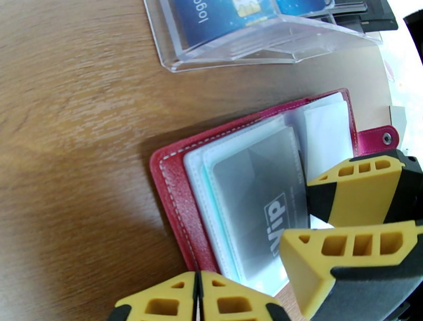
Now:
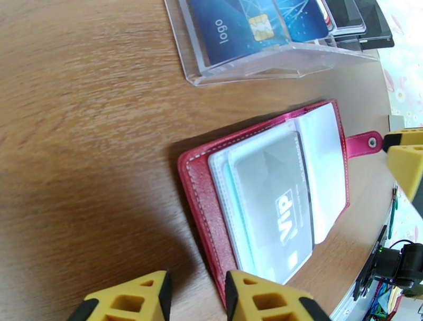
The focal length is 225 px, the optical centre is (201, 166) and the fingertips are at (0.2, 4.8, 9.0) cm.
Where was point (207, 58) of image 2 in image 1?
[184, 41]
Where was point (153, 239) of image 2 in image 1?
[128, 247]
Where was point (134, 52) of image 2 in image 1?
[102, 39]
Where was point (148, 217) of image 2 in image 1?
[120, 223]
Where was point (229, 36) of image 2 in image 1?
[209, 14]
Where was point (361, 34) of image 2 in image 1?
[362, 14]
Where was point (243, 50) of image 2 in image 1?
[225, 28]
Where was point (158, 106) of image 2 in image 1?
[129, 97]
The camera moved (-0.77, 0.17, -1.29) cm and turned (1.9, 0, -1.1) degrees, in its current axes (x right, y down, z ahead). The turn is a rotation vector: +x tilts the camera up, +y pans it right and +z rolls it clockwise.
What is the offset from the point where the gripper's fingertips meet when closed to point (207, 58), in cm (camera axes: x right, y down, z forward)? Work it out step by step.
Same point in image 1: (184, 41)
Lens distortion: too large to triangulate
Depth by eye ≈ 8.9 cm
Right of the camera ≈ 0.2 cm
Down from the camera ≈ -4.7 cm
Offset = (right, down, depth) - fingertips = (0.2, -4.7, 8.9) - (0.2, 4.8, 9.0) = (0.0, -9.5, -0.1) cm
If I closed now, would that point be between the fingertips? no
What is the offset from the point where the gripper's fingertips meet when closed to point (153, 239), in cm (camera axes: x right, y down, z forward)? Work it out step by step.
Same point in image 1: (128, 247)
Lens distortion: too large to triangulate
Depth by eye ≈ 8.8 cm
Right of the camera ≈ -2.0 cm
Down from the camera ≈ 3.0 cm
Offset = (right, down, depth) - fingertips = (-2.0, 3.0, 8.8) - (0.2, 4.8, 9.0) = (-2.2, -1.8, -0.2) cm
If I closed now, would that point be between the fingertips? maybe
